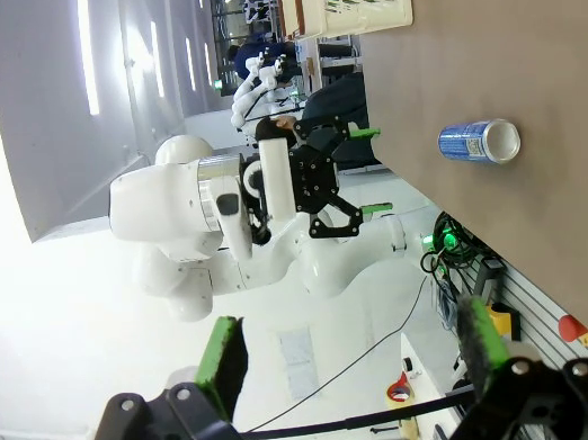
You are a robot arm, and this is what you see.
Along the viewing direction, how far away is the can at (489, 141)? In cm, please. approx. 46.4 cm
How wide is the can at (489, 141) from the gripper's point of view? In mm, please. approx. 47 mm
